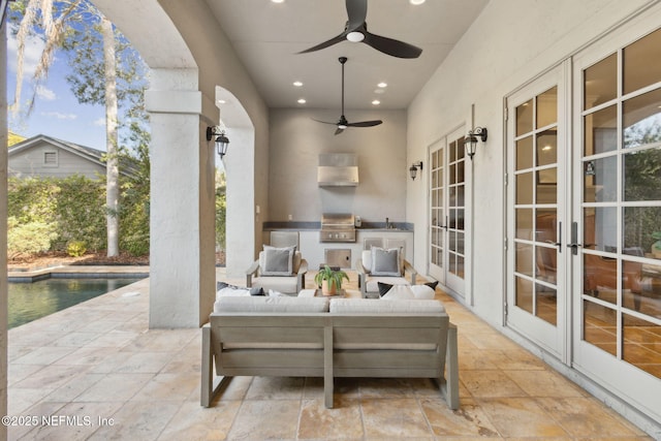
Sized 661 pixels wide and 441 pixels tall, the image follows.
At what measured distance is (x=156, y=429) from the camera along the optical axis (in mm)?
1764

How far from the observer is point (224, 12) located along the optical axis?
366cm

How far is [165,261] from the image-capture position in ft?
10.9

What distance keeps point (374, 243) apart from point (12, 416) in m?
5.66

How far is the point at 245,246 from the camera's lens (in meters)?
5.91

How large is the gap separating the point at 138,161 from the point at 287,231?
459 centimetres

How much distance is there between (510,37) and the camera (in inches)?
121

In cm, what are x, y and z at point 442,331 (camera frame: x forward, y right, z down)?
(192, 69, 68)

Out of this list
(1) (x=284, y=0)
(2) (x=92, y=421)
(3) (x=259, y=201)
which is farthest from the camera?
(3) (x=259, y=201)

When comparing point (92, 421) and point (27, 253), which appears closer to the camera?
point (92, 421)

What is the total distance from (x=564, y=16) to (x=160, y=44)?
3498 millimetres

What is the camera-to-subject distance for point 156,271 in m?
3.33

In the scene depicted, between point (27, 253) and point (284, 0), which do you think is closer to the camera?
point (284, 0)

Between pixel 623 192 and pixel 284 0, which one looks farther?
pixel 284 0

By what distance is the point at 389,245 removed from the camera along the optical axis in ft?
22.0

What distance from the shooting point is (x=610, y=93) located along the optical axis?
203 centimetres

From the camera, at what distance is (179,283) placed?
11.0 ft

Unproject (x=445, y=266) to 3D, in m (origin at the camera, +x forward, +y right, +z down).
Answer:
(4.98, 1.85, 0.75)

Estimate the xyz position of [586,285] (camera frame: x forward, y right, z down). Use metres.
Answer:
(2.24, 1.84, 0.47)

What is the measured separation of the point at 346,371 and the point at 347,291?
1.91 m

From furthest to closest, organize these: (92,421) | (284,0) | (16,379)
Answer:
(284,0), (16,379), (92,421)

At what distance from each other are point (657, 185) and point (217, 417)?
286 cm

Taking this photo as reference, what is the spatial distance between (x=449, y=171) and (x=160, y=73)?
4021 millimetres
